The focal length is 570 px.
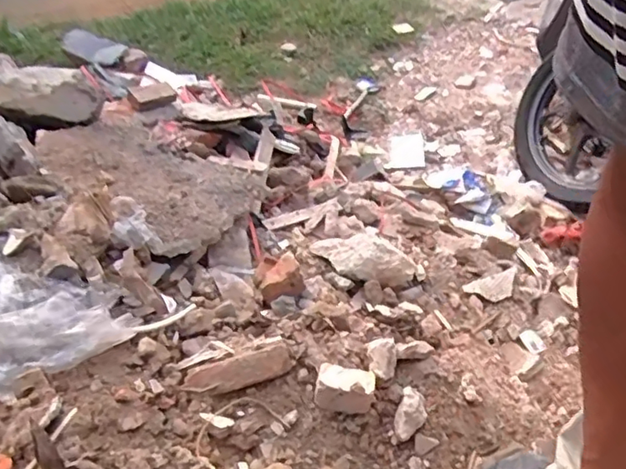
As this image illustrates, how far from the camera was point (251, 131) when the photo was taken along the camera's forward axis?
135.4 cm

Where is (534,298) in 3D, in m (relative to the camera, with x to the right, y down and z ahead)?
(0.460, 0.133, 1.184)

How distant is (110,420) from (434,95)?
1.542m

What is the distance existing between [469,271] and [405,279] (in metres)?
0.186

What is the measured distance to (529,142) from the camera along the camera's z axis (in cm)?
153.6

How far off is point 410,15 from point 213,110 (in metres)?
1.364

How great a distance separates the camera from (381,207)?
1362mm

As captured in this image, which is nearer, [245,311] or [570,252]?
[245,311]

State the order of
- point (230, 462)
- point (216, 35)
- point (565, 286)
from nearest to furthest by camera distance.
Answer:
1. point (230, 462)
2. point (565, 286)
3. point (216, 35)

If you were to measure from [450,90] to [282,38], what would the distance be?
67.7 cm

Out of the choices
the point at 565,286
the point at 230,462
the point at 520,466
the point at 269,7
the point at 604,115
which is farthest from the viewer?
the point at 269,7

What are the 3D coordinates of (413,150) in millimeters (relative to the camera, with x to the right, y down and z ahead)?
(293, -247, 1671)

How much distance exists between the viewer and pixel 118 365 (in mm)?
804

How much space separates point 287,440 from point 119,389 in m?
0.257

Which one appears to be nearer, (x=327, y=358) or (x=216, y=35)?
(x=327, y=358)

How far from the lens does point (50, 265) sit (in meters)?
0.796

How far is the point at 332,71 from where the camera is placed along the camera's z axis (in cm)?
204.8

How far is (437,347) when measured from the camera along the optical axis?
0.992m

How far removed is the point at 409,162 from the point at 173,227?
84.8 cm

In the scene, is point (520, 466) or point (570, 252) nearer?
point (520, 466)

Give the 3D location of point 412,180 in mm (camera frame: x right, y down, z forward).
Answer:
(272, -148, 1563)

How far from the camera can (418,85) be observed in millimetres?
1988

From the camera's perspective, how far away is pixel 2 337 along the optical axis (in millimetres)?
744
